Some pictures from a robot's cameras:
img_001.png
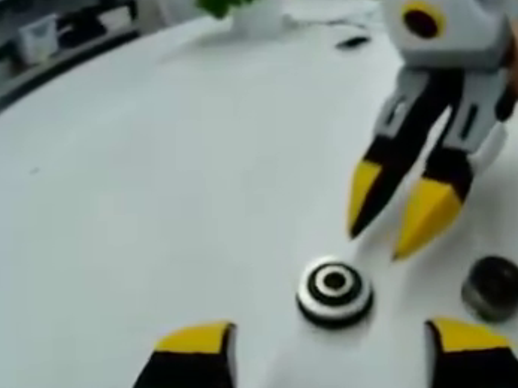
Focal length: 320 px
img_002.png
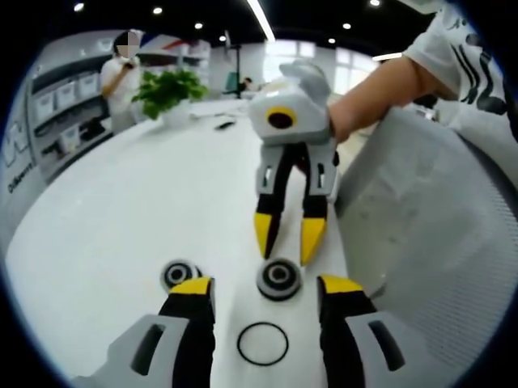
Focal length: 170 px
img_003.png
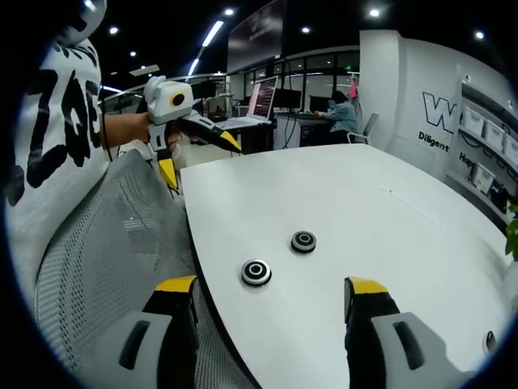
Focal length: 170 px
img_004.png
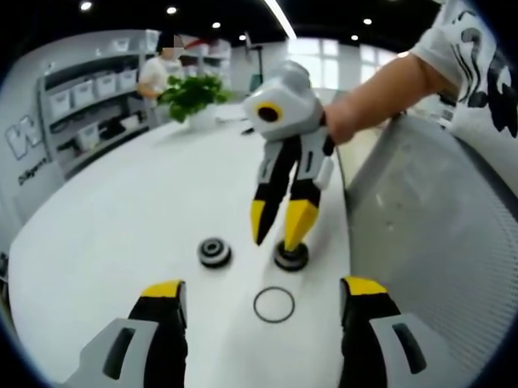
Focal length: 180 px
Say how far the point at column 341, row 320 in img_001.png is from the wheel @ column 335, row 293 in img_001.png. 15 millimetres
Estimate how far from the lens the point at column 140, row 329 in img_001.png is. 180 millimetres
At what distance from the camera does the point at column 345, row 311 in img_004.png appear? 75 millimetres
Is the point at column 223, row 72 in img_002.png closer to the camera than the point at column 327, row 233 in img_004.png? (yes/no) no
